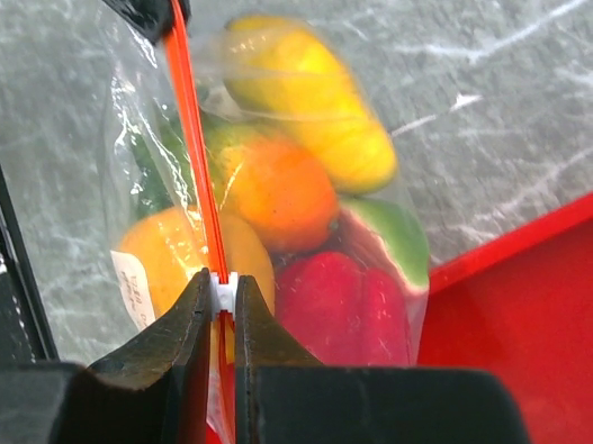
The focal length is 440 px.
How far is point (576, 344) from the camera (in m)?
0.329
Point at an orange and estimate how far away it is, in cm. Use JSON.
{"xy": [279, 187], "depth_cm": 19.5}
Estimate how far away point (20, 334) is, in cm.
41.9
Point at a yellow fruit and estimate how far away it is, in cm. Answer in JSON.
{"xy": [289, 79], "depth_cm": 22.3}
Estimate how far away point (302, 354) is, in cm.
8.1
